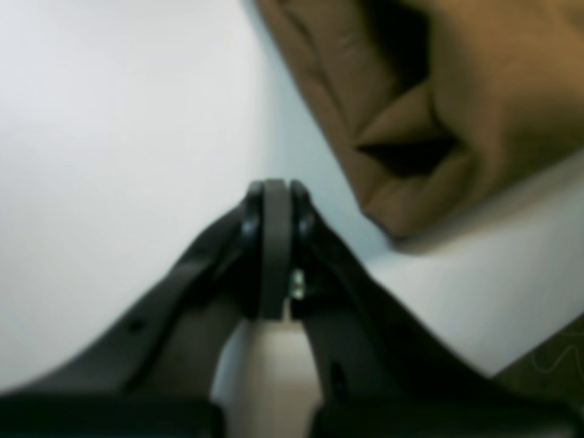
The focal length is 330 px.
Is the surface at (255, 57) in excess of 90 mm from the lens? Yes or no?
Yes.
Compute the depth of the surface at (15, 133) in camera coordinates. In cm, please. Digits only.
10.3
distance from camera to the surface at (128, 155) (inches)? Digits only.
4.4
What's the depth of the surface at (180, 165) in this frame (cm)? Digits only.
11.8
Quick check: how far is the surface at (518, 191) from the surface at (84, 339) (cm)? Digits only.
19.1
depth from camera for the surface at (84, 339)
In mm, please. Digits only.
109
